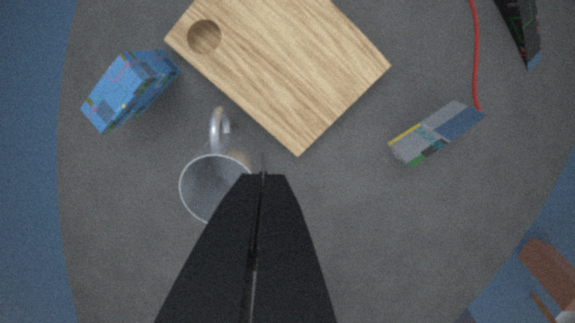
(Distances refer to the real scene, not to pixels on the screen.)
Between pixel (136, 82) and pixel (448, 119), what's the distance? roughly 33.7 centimetres
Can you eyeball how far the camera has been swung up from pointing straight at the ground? roughly 23°
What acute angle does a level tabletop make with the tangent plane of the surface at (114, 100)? roughly 0°
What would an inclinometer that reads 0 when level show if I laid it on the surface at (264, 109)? roughly 0°
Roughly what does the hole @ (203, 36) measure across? roughly 3.9 centimetres
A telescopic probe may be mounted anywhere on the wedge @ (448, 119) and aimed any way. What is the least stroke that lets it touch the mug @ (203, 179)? roughly 15.8 centimetres
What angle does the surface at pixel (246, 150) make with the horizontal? roughly 88°
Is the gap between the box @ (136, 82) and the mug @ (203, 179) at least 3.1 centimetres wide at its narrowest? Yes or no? yes
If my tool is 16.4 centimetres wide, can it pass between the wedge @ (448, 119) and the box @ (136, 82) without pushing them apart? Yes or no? yes
